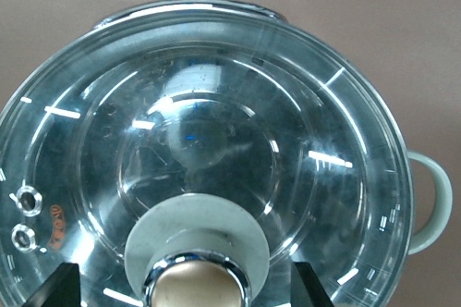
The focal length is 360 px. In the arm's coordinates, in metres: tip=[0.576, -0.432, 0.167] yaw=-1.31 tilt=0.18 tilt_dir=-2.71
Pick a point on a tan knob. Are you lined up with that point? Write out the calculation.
Tan knob: at (197, 299)
Spot straight below the gripper: (186, 269)
Offset right in the picture ≈ 0.006 m
Offset up in the picture ≈ 0.006 m (measured parallel to the ground, though from here the point appears below the landing spot)
Picture right, in the arm's axes = (cos(yaw), sin(yaw)) = (cos(-1.31), sin(-1.31)) = (0.258, -0.966)
Picture up, in the arm's axes = (-sin(yaw), cos(yaw)) = (0.966, 0.258)
Move = offset right × picture right + offset up × picture up = 0.006 × (0.258, -0.966) + 0.006 × (0.966, 0.258) = (0.007, -0.004) m
Goal = tip + move = (0.576, -0.432) + (0.007, -0.004) = (0.583, -0.436) m
Length of the move = √(0.007² + (-0.004)²) = 0.008 m
Lined up (within 0.02 m)? 0.008 < 0.02, so yes
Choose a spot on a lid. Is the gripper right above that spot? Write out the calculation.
Lid: at (192, 95)
Spot straight below the gripper: (186, 269)
Offset right in the picture ≈ 0.005 m
Offset up in the picture ≈ 0.073 m
Picture right, in the arm's axes = (cos(yaw), sin(yaw)) = (cos(-1.31), sin(-1.31)) = (0.258, -0.966)
Picture up, in the arm's axes = (-sin(yaw), cos(yaw)) = (0.966, 0.258)
Move = offset right × picture right + offset up × picture up = 0.005 × (0.258, -0.966) + 0.073 × (0.966, 0.258) = (0.072, 0.014) m
Goal = tip + move = (0.576, -0.432) + (0.072, 0.014) = (0.648, -0.418) m
Length of the move = √(0.072² + 0.014²) = 0.073 m
Lined up (within 0.02 m)? 0.073 ≥ 0.02, so no
